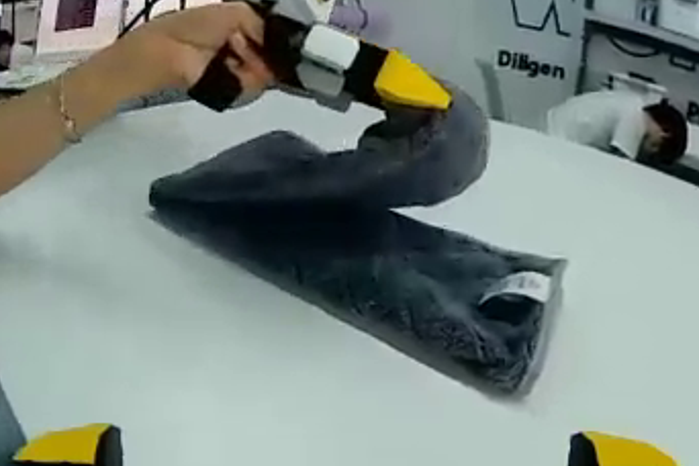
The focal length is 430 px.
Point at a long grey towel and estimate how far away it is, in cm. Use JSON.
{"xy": [297, 213], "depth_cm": 36.0}
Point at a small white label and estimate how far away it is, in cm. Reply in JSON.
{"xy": [524, 285], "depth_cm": 27.3}
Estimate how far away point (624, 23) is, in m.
1.56
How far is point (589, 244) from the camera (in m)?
0.44
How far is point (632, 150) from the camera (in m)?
1.32
